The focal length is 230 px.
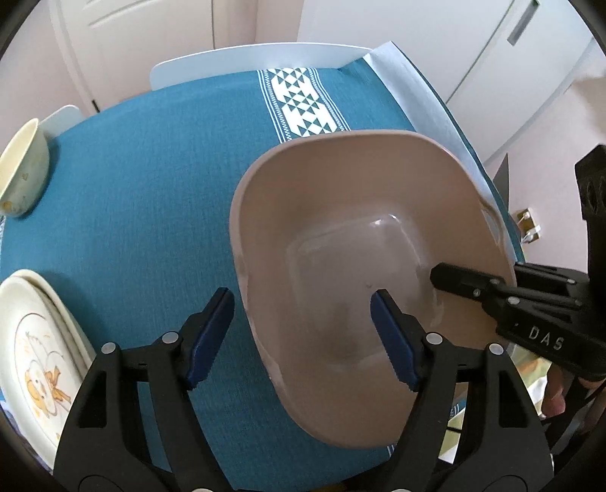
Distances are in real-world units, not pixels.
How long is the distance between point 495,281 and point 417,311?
0.221ft

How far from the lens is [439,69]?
36.5cm

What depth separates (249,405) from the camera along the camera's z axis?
119 mm

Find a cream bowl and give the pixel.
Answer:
[23, 170]

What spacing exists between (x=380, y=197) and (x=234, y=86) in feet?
0.64

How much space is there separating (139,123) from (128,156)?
4.4 cm

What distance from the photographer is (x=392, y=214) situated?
17.6cm

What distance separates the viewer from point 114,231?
0.472ft

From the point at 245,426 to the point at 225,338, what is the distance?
0.214 feet

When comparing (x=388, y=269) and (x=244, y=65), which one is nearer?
(x=388, y=269)

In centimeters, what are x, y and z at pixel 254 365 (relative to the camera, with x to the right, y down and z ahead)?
(-3.1, 8.3, 13.1)

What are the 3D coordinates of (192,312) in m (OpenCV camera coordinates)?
(-0.072, 0.050, 0.136)

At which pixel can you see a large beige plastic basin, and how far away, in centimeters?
(341, 227), 16.9 centimeters

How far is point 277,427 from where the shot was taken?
11.5 centimetres

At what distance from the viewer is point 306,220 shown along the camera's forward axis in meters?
0.16

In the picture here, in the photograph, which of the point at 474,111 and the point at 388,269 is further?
the point at 474,111

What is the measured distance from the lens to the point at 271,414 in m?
0.12

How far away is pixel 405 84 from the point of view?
205mm

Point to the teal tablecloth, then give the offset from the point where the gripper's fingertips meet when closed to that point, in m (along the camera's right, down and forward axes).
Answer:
(152,189), offset (-0.125, -0.073, 0.032)
